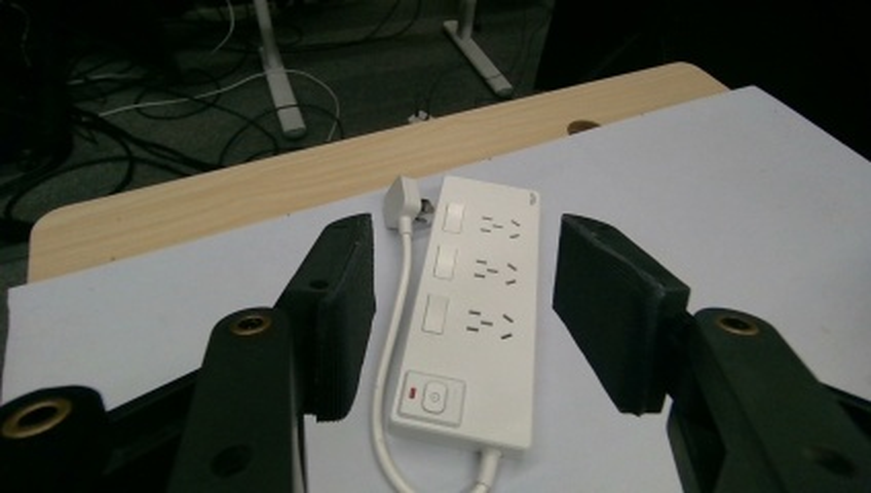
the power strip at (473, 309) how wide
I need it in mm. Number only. 85
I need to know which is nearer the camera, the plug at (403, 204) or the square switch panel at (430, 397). square switch panel
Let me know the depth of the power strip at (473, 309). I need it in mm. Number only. 311
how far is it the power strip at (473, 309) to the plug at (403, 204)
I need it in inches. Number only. 4.0
